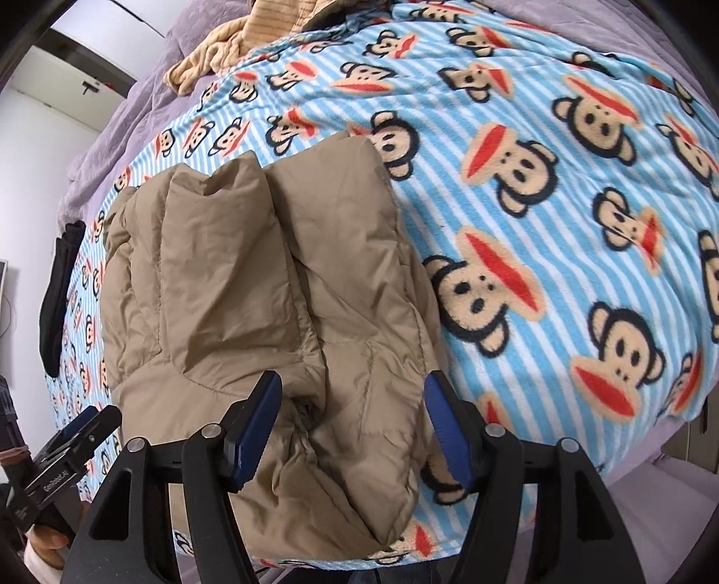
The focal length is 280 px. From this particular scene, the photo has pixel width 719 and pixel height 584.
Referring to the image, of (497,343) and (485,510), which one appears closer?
(485,510)

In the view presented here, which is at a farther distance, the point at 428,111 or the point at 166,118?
the point at 166,118

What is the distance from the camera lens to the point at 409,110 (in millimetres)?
201

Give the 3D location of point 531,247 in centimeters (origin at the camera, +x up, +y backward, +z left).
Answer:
(4.4, -17.0, -13.2)

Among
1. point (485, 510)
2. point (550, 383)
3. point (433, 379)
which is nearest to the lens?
point (485, 510)

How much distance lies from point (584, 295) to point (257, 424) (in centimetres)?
20.9

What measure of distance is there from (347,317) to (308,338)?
0.028 metres

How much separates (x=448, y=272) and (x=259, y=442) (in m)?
0.168

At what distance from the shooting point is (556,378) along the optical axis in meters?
0.147

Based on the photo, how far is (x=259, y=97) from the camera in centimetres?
30.2

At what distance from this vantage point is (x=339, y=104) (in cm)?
23.0

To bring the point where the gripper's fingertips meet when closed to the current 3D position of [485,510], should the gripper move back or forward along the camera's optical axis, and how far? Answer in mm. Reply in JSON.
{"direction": "back", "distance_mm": 84}

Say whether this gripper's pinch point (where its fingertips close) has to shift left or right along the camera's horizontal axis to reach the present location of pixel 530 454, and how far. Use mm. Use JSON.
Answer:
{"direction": "right", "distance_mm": 54}

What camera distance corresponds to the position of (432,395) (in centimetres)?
10.2

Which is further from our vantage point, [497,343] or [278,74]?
[278,74]

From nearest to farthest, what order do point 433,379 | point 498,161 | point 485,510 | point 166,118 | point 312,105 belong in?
point 485,510 < point 433,379 < point 498,161 < point 312,105 < point 166,118

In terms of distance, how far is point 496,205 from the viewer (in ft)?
0.599

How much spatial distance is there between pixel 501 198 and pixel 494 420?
0.165 meters

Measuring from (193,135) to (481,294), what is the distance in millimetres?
522

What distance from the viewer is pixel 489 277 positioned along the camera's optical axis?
0.181m

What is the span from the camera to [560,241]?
0.160 meters

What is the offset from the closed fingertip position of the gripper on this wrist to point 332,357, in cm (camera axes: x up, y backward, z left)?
(0.4, -4.7, 1.4)

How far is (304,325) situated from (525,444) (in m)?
0.143

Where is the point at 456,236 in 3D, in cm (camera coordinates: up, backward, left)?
(5.3, -19.5, -7.9)

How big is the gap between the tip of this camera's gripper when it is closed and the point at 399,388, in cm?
3.5

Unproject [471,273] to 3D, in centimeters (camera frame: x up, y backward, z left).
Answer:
(2.4, -18.7, -8.6)

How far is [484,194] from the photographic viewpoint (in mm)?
187
